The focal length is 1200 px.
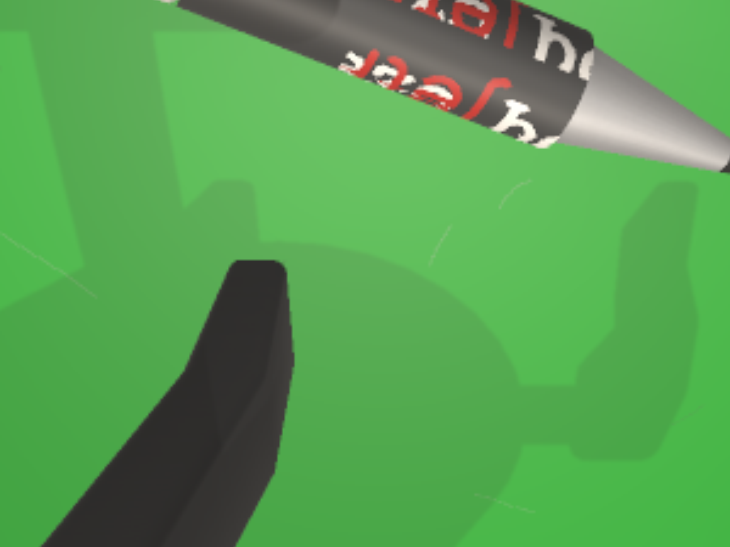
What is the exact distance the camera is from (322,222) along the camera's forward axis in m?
0.176

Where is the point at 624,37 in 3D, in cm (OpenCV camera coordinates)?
(3.4, -3.1, 15.6)

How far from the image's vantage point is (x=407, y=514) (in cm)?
21.5

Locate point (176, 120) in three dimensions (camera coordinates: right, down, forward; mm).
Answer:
(-26, -21, 166)

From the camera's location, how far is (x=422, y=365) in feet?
0.634

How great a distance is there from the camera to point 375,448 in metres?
0.205

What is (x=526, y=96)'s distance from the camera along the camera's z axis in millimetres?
144

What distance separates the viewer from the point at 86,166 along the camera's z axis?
0.563 feet

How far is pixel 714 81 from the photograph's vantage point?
160mm

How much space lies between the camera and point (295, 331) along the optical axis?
19.0 cm

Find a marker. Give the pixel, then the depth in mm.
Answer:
(395, 20), 139 mm
